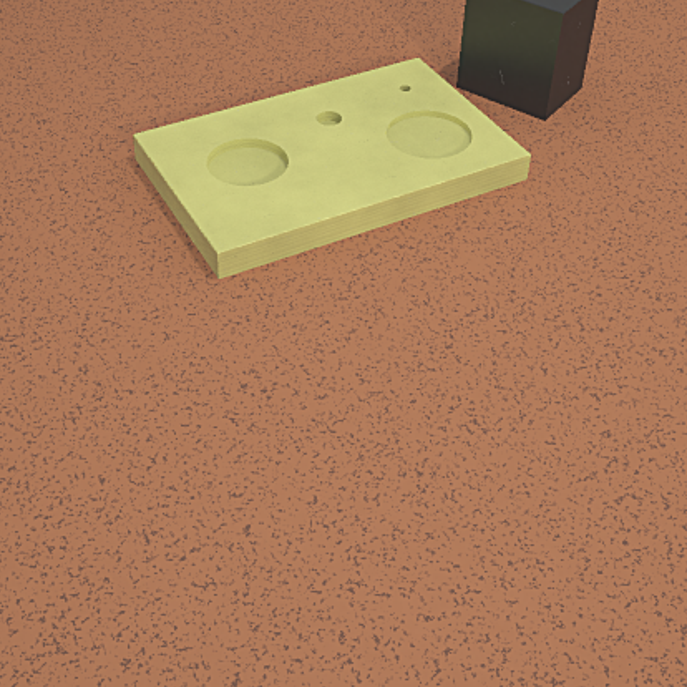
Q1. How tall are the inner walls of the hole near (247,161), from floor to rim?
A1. 6 millimetres

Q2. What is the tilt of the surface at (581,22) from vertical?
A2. 0 deg

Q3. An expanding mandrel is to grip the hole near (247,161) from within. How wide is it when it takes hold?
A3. 45 millimetres

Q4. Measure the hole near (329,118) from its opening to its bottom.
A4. 6 millimetres

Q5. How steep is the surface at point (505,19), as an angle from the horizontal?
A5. 90 deg

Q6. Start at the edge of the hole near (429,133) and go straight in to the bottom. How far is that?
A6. 4 millimetres

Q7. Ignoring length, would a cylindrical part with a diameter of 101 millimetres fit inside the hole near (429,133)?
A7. Nope

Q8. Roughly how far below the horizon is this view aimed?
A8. 44 deg

